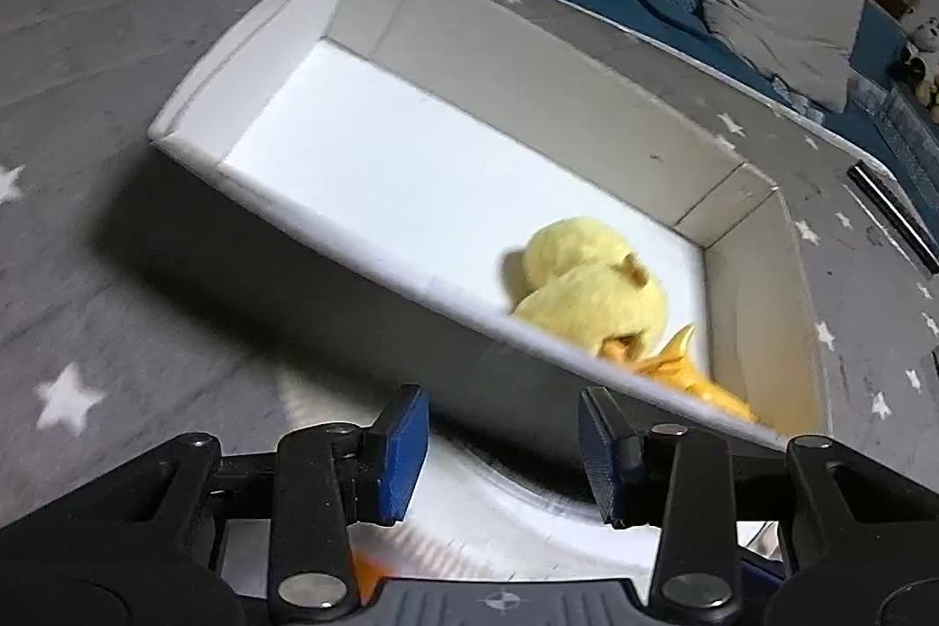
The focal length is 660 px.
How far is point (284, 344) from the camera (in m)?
0.231
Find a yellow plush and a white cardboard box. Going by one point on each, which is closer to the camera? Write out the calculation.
Yellow plush: at (562, 245), depth: about 28.5 cm
White cardboard box: at (385, 113), depth: about 33.6 cm
Comparison: 28.5 < 33.6
Closer: yellow plush
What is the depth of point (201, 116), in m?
0.206
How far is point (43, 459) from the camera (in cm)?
16.1
